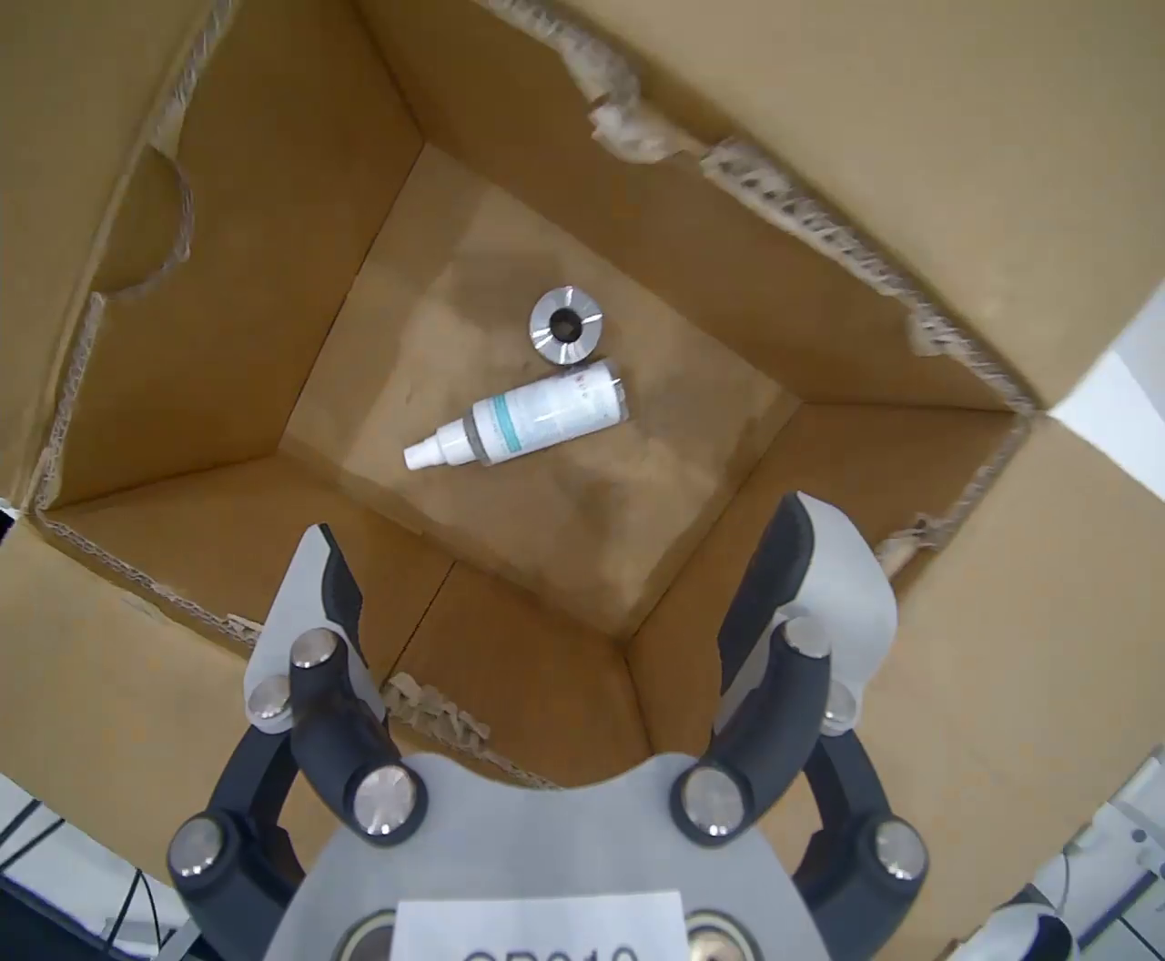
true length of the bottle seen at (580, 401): 5.6 inches
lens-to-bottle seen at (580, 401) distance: 10.3 inches
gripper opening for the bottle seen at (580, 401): 1.5 inches
